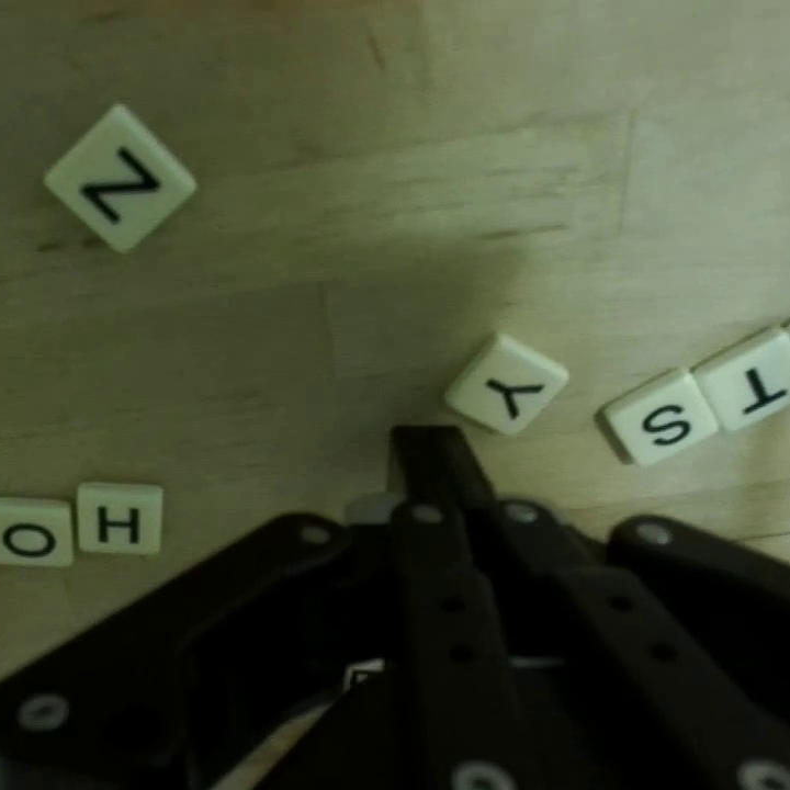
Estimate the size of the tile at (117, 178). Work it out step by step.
Physical span ≈ 1.8 cm
Edge pixels: (80, 141), (162, 222)
Span in pixels = √((162 − 80)² + (222 − 141)²) = 115 px
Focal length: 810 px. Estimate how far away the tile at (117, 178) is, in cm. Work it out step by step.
Distance = focal length × physical span / span in pixels = 810 × 1.8 / 115 = 12.7 cm
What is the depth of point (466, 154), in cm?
13.8
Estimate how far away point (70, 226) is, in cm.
14.3
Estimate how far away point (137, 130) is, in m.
0.130
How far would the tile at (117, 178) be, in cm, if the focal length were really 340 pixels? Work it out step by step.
Distance = focal length × physical span / span in pixels = 340 × 1.8 / 115 = 5.3 cm
